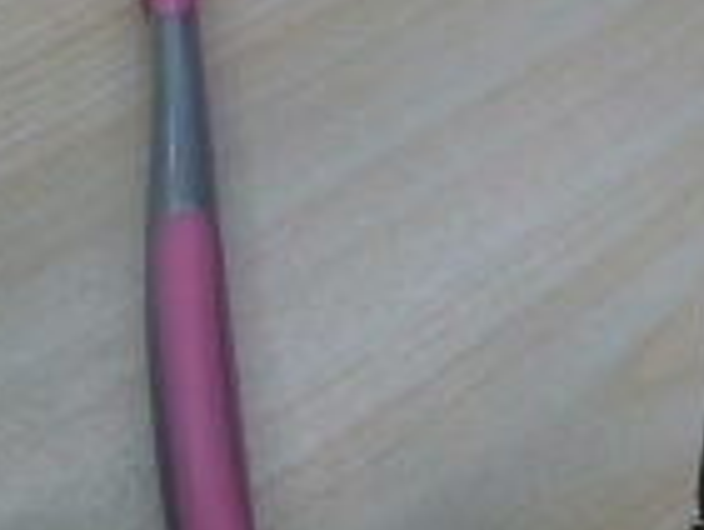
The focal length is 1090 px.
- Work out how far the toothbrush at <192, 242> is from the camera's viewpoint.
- 130 mm
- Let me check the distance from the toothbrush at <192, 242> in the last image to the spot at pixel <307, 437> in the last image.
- 27 mm
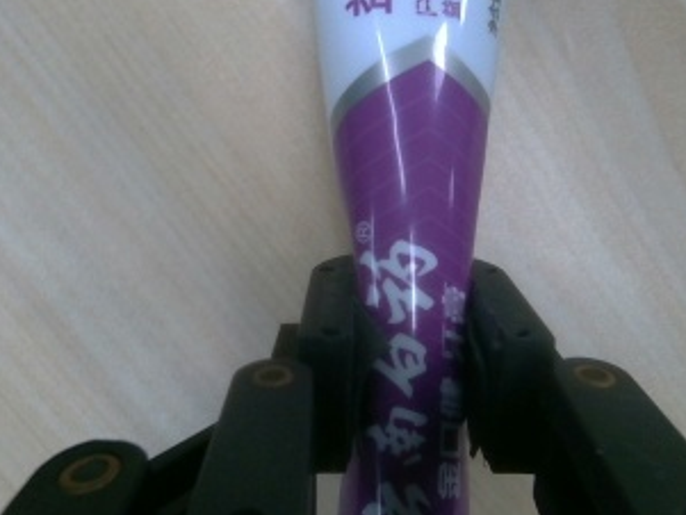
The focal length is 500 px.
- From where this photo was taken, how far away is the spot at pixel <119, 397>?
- 120 mm
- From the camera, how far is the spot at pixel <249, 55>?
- 110 mm
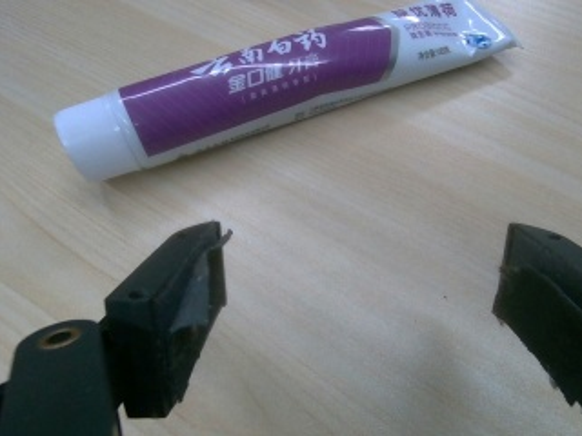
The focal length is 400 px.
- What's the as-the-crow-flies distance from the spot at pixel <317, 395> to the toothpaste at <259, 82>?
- 110 mm
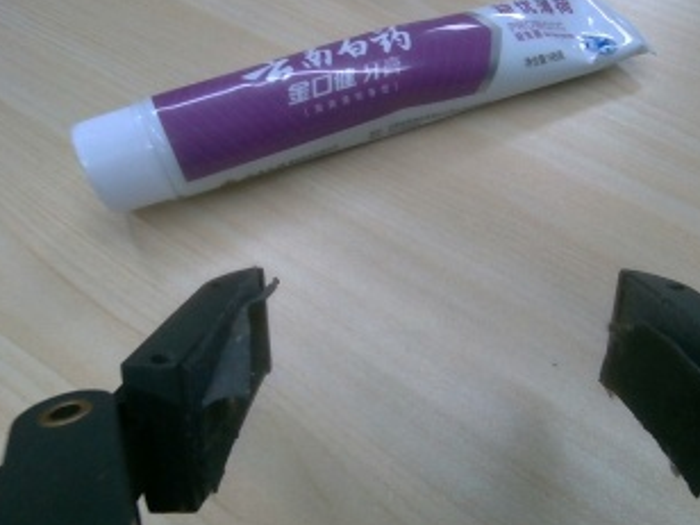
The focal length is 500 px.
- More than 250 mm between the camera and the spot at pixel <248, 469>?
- no
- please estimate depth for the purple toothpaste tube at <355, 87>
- 150 mm
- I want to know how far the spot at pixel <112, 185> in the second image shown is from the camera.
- 114 mm
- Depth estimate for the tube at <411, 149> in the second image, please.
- 79 mm
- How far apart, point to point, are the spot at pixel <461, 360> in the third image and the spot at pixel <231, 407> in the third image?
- 73 mm
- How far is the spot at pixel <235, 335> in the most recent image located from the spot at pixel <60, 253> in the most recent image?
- 105 mm
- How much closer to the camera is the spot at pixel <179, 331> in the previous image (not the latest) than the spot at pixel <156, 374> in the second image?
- 46 mm
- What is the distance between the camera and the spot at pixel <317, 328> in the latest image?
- 143 mm
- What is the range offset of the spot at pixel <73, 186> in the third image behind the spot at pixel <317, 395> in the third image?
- 46 mm
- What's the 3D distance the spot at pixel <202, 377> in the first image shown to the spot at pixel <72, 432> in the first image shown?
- 19 mm
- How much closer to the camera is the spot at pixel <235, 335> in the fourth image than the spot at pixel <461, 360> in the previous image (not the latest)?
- 39 mm
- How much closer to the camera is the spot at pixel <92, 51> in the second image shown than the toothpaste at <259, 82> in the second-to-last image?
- 39 mm
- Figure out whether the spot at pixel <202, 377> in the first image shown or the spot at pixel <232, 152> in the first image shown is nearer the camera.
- the spot at pixel <202, 377> in the first image shown
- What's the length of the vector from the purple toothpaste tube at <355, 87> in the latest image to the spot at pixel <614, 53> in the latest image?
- 101 mm
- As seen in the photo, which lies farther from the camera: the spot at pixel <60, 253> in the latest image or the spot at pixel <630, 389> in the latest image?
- the spot at pixel <60, 253> in the latest image
